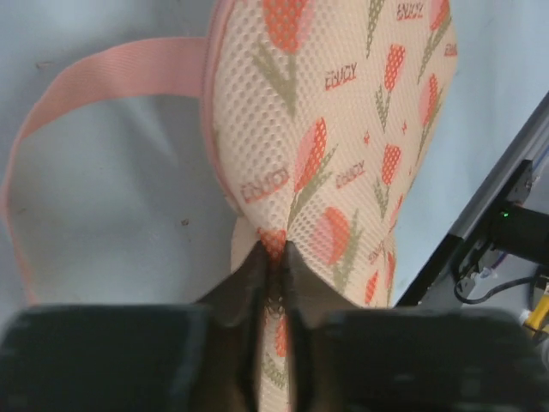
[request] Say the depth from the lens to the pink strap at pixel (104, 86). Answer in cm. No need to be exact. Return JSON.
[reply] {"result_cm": 13}
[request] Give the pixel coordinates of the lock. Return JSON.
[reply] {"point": null}
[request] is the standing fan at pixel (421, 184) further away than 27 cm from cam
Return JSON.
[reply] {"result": null}
